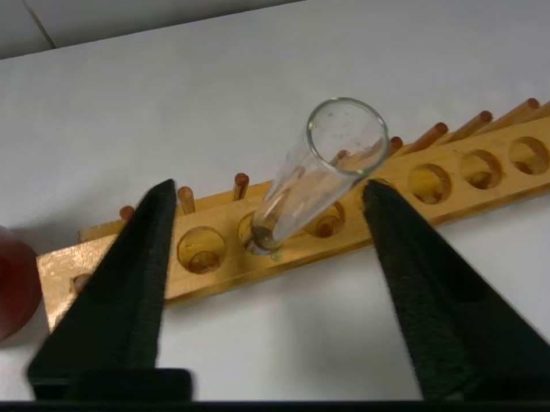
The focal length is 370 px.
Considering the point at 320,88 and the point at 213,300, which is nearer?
the point at 213,300

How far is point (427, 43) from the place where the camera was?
1.081ft

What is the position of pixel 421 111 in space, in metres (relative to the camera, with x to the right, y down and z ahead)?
(0.117, -0.077, 0.309)

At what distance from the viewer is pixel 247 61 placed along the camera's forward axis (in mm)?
300

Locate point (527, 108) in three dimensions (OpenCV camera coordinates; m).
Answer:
(0.148, -0.058, 0.231)

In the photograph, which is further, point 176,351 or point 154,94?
point 154,94

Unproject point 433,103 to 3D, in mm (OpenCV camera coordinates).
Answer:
(129, -84, 313)

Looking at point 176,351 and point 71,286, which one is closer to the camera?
point 71,286

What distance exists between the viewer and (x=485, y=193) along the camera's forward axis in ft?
0.654

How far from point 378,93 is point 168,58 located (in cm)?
17.3

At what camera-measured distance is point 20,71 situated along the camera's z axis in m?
0.271

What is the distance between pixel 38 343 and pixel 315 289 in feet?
0.601

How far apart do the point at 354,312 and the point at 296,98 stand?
167mm

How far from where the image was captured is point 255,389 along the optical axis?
233mm

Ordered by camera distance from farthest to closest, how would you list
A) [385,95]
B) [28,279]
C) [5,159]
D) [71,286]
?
1. [385,95]
2. [5,159]
3. [28,279]
4. [71,286]

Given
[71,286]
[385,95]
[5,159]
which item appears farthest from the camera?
[385,95]

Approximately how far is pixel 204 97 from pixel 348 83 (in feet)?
0.385

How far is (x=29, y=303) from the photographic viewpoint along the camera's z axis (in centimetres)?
21.3

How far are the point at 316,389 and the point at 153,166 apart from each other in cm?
18.7

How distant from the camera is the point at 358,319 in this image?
25.5cm

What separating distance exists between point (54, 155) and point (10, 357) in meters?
0.139

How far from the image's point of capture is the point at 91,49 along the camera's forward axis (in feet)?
0.934

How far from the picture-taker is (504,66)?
0.335 m
